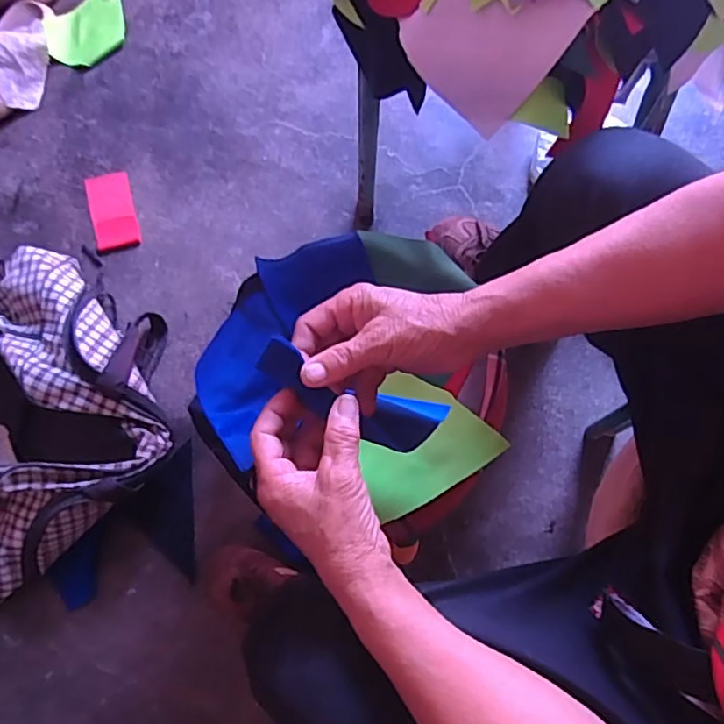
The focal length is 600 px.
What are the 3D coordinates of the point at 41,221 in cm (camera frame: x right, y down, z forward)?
(-48.7, -21.0, 94.6)

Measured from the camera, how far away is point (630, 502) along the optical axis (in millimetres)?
481

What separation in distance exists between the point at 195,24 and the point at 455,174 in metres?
0.501

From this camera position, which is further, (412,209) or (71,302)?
(412,209)

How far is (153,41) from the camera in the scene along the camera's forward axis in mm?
1029

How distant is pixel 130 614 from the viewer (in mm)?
767

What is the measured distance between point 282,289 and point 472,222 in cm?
38.7

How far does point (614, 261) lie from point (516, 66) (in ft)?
0.602

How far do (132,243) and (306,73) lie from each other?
38.8 cm

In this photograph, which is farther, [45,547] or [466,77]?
[45,547]

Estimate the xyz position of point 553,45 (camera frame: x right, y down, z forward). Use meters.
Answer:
(0.135, -0.221, 0.438)

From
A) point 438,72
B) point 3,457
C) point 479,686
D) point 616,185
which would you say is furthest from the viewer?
point 3,457

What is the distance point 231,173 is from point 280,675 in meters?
0.790

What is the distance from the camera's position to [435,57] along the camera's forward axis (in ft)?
1.529

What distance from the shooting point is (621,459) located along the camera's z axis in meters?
0.498

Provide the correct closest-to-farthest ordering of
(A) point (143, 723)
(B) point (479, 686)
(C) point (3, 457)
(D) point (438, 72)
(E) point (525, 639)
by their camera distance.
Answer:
(B) point (479, 686), (E) point (525, 639), (D) point (438, 72), (A) point (143, 723), (C) point (3, 457)

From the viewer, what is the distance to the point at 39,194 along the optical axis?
96.4 cm

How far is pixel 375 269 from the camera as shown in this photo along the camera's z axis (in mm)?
565

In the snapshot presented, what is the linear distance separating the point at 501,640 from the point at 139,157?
2.944 ft

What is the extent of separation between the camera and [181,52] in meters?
1.018

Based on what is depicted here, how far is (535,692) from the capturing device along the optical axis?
305mm

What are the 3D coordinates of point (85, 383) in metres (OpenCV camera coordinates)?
(-0.350, 0.030, 0.768)

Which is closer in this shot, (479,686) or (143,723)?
(479,686)
